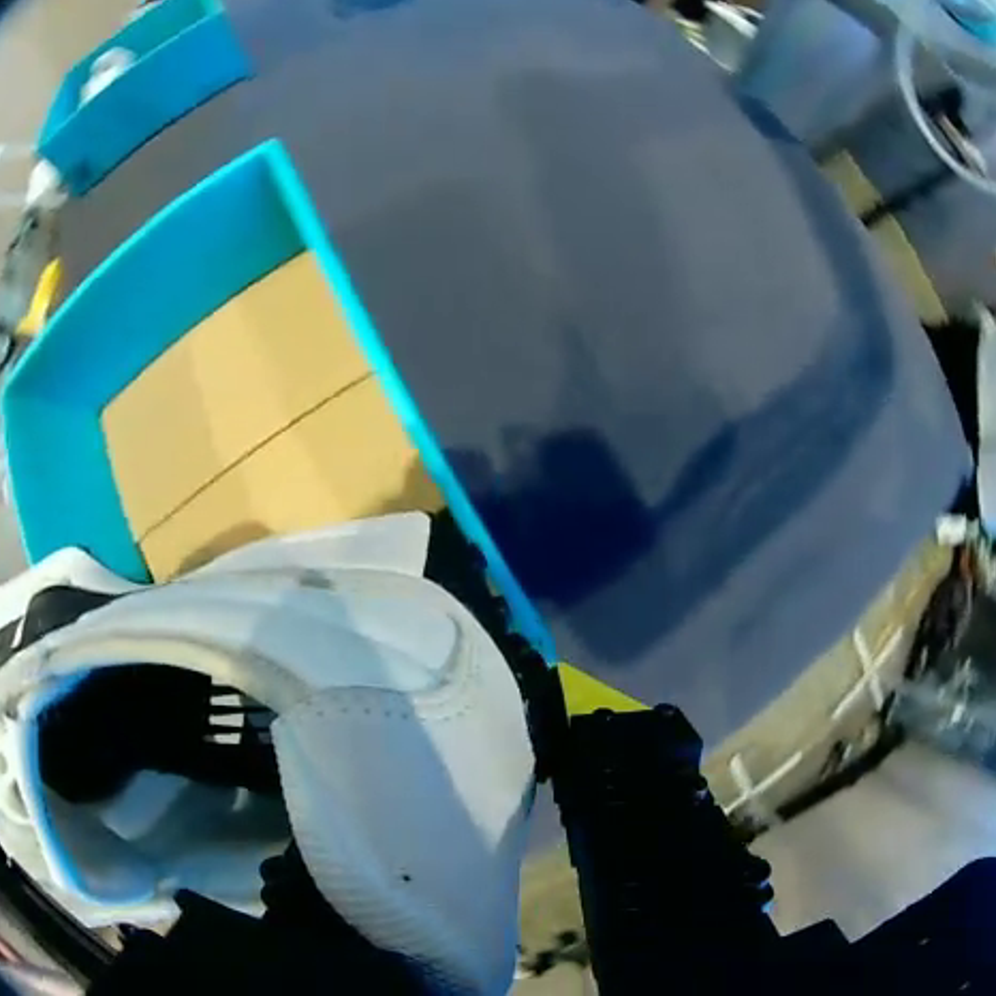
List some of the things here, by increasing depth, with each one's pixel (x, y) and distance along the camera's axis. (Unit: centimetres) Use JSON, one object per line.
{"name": "brown cardboard sheet", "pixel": [283, 345], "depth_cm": 32.6}
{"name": "brown cardboard sheet", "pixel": [349, 458], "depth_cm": 33.0}

